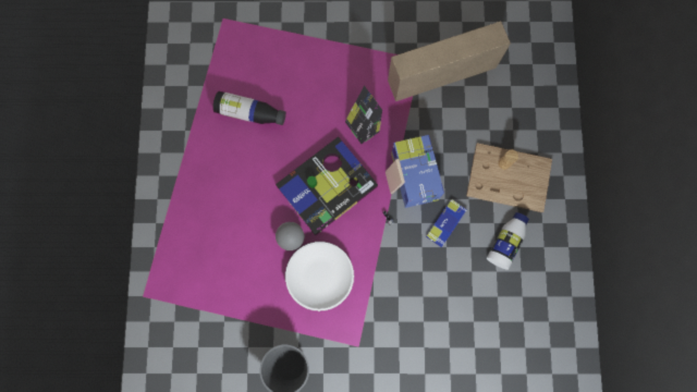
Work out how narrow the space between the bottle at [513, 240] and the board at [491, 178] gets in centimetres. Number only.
2
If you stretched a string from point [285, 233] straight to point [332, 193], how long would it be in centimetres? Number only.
13
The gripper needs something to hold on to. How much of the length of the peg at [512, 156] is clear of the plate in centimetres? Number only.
6
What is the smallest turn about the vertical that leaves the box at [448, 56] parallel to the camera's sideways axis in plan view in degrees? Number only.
19
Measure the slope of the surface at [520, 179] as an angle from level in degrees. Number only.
0
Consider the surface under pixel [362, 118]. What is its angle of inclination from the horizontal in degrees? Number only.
72
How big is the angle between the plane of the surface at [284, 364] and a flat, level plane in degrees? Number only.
0
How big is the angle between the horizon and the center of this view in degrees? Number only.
79
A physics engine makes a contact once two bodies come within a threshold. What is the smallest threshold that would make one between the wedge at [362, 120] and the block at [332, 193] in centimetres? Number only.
3
